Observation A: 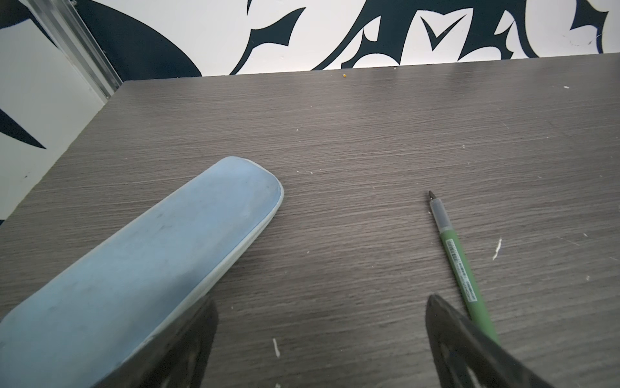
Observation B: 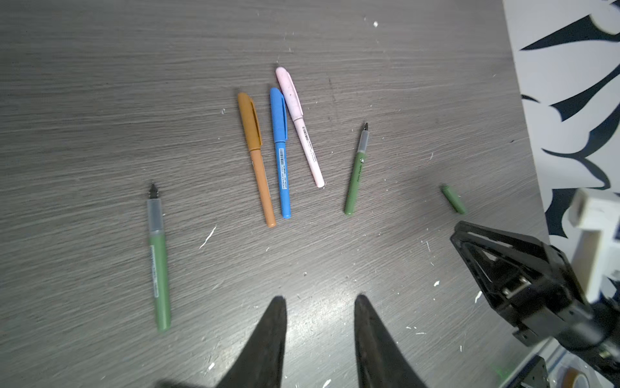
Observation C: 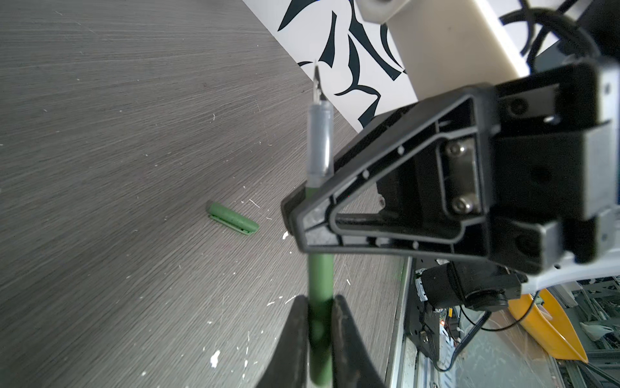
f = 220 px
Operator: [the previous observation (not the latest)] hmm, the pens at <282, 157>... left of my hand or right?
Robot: left
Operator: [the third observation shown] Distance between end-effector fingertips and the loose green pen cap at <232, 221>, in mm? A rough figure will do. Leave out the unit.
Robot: 185
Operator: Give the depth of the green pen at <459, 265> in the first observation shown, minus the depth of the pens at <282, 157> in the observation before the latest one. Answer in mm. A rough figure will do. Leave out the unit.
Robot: -78
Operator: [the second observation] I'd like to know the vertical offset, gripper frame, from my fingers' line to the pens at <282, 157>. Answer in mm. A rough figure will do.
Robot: up: 6
